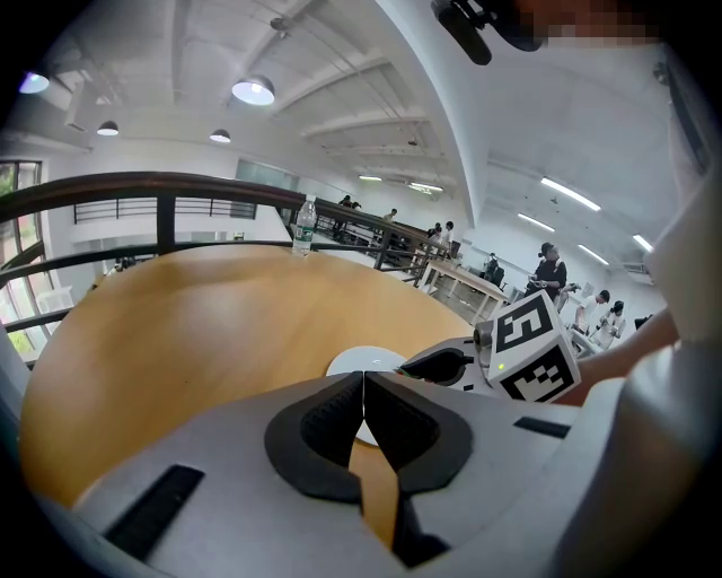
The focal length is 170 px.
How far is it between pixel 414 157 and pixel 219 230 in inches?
245.45

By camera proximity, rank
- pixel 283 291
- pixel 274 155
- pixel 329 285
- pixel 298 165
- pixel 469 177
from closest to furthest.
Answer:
pixel 283 291 < pixel 329 285 < pixel 469 177 < pixel 274 155 < pixel 298 165

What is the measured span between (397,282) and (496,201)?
640.9cm

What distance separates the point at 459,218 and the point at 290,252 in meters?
6.16

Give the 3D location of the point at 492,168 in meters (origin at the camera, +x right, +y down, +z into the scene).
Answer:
(3.251, -2.942, 3.069)

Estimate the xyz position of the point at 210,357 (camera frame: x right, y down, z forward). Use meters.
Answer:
(-0.192, 0.089, 0.166)

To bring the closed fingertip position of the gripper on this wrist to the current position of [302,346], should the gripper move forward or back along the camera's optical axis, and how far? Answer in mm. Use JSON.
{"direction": "forward", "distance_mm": 133}

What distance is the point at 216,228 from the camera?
4.04 metres

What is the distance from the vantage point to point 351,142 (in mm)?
4518

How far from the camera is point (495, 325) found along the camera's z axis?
14.7 cm

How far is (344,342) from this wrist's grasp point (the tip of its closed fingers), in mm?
179

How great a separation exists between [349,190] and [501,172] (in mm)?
5128

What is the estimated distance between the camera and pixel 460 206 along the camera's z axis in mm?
5000

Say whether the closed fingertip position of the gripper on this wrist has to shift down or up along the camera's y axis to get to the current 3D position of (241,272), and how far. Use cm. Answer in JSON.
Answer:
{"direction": "up", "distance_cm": 9.1}

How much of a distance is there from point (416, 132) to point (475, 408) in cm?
490.1

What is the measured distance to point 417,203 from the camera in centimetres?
552.3

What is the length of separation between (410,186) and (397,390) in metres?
6.73

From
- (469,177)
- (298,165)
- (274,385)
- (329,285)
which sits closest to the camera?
(274,385)

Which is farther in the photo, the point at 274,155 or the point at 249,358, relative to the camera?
the point at 274,155

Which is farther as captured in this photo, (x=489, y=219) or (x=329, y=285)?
(x=489, y=219)

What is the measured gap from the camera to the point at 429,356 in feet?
0.70

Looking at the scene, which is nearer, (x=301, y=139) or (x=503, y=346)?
(x=503, y=346)

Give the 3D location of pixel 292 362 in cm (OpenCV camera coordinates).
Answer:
(-9.2, 10.2, 21.0)

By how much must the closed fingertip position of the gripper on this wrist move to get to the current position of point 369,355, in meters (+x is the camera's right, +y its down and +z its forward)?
(0.006, 0.055, 0.150)

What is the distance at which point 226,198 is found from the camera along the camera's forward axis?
45.9cm

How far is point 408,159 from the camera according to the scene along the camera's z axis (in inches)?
173.26

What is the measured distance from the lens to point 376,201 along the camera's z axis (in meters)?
5.93
